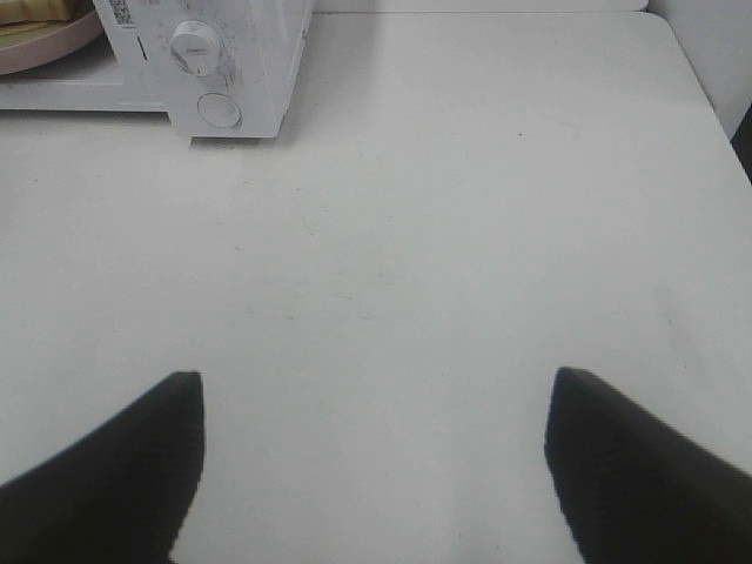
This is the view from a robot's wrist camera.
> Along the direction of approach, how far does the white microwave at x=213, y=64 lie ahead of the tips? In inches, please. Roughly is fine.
15 in.
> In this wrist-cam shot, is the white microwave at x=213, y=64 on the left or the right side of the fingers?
Left.
